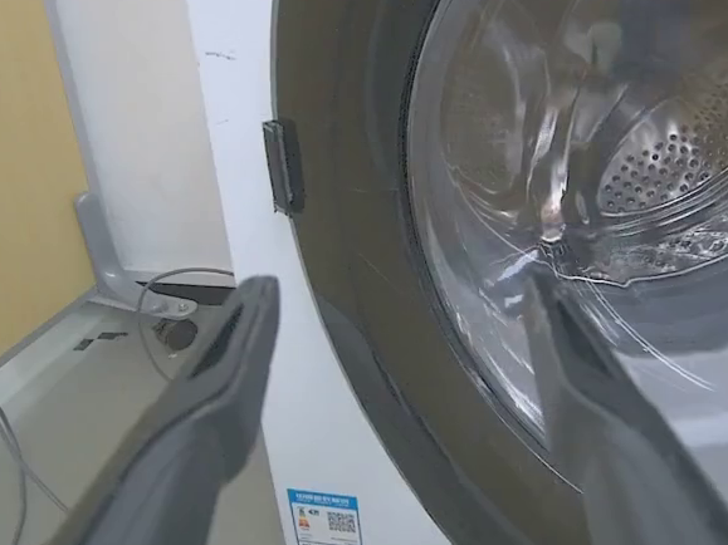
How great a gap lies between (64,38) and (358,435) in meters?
0.84

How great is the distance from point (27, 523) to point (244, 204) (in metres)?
0.58

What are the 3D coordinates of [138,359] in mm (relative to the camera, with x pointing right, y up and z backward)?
(-380, -147, -1068)

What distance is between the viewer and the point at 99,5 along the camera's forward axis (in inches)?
37.77

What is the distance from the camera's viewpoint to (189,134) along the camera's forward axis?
3.386 ft

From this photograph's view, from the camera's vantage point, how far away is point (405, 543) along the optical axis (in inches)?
23.01

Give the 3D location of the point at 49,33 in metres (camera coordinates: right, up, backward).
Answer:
(-0.489, 0.373, -0.971)

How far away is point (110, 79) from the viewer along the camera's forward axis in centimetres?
101.4

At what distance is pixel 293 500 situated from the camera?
592 mm

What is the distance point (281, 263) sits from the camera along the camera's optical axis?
0.46 m

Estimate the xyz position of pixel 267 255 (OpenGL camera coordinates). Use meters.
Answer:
(-0.072, 0.013, -0.461)

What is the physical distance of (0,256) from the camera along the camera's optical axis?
0.94 m

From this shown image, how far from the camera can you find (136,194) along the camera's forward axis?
1.11 m

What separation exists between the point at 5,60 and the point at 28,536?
2.126 ft

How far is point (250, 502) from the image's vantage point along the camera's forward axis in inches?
30.00
